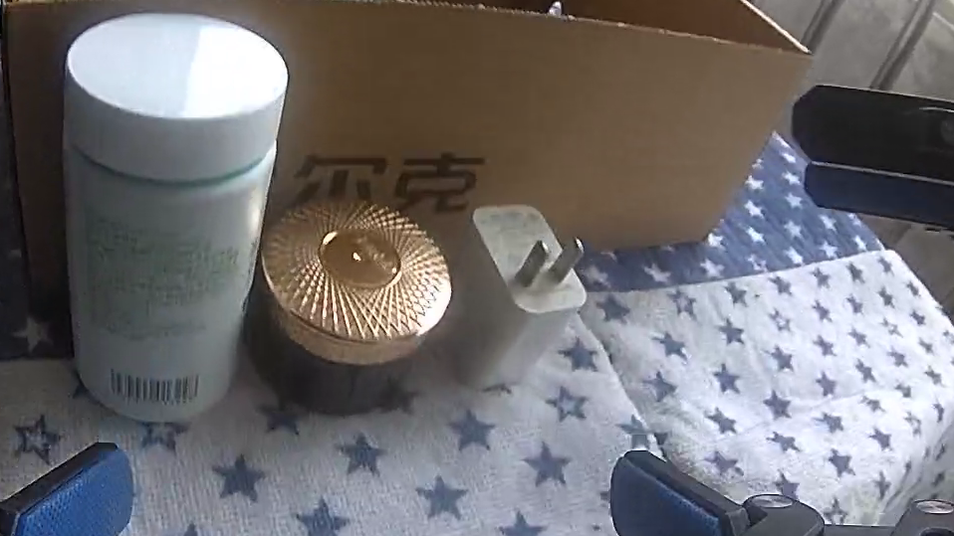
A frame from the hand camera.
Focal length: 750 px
[request] What depth direction, closer to the camera or farther from it, takes the white pill bottle to the cardboard box seen at <626, 119>?
[reply] Farther.
[request] Given that the cardboard box seen at <626, 119> won't move, must the white pill bottle go left or right to reach it?
[reply] Right.
[request] Considering only width, is the white pill bottle too wide to pass between fingers opened to 7 cm? Yes or no?
[reply] No.
